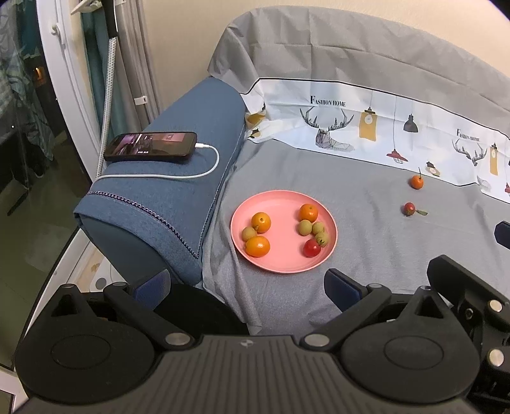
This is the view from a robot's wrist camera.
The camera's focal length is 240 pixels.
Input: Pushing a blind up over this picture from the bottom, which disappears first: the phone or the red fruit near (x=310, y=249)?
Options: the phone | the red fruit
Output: the red fruit
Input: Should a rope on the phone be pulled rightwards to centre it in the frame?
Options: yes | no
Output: yes
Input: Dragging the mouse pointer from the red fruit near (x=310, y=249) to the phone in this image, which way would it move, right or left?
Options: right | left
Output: left
